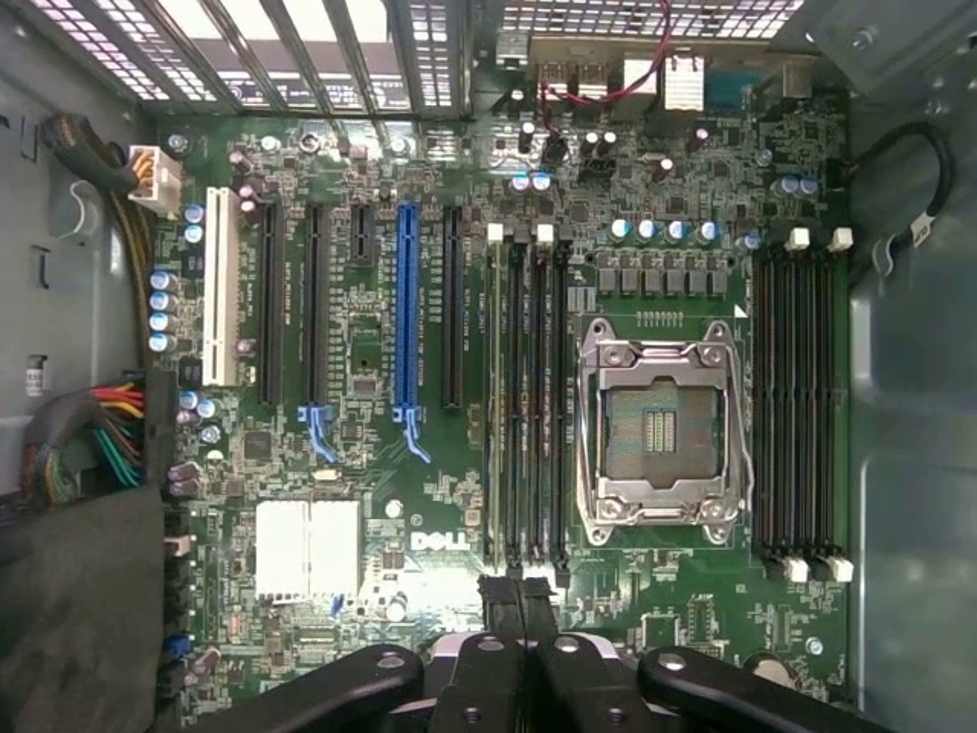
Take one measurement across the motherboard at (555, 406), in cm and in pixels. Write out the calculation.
Real size ≈ 30.6 cm
Opposite edges: (176, 420), (846, 396)
Size in the image = √((846 - 176)² + (420 - 396)²) = 670 px
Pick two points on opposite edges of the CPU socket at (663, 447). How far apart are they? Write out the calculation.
Real size ≈ 8.3 cm
Opposite edges: (662, 343), (664, 525)
Size in the image = √((664 - 662)² + (525 - 343)²) = 182 px
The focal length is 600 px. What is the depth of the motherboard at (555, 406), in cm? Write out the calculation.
Distance from the camera = focal length × real size / size in the image = 600 × 30.6 / 670 = 27.4 cm
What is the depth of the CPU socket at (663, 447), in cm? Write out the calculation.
Distance from the camera = focal length × real size / size in the image = 600 × 8.3 / 182 = 27.4 cm
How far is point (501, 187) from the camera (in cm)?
27.9
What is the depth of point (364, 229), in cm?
26.9
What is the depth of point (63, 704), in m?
0.188
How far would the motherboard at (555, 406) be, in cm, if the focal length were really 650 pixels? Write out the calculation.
Distance from the camera = focal length × real size / size in the image = 650 × 30.6 / 670 = 29.7 cm
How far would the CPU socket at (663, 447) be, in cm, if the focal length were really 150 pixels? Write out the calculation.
Distance from the camera = focal length × real size / size in the image = 150 × 8.3 / 182 = 6.8 cm
